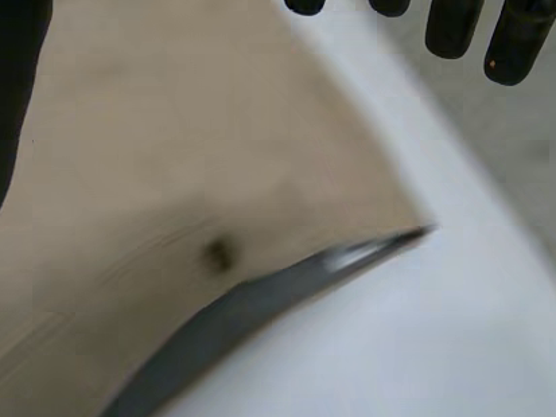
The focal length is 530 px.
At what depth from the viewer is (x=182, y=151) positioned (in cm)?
35.5

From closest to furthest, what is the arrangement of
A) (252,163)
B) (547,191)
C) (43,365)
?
(43,365), (252,163), (547,191)

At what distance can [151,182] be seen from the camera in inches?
12.76

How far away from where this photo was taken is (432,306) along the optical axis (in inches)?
17.51

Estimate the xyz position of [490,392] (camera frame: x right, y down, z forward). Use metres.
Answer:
(0.172, 0.148, 0.426)

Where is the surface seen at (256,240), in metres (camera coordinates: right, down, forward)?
(-0.014, 0.021, 0.350)

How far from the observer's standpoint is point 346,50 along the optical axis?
2.197ft

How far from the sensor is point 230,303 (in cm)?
31.0

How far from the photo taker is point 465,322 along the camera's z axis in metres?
0.463

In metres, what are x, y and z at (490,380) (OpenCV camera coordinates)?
(0.175, 0.142, 0.435)

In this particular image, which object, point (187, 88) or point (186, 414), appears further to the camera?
point (187, 88)

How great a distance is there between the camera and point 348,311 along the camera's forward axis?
1.219 ft

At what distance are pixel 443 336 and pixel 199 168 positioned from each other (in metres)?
0.239

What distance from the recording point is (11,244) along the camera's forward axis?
0.820 feet

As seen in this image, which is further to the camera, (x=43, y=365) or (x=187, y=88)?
(x=187, y=88)

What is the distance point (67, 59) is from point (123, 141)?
0.066 m

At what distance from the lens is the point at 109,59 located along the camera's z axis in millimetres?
359

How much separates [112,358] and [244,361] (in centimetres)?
7.5

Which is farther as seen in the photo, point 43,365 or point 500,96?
point 500,96

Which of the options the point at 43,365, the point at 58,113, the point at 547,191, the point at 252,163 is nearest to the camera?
the point at 43,365

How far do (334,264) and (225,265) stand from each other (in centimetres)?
9.5

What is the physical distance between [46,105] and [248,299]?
0.536ft

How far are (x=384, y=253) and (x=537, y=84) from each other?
0.316m
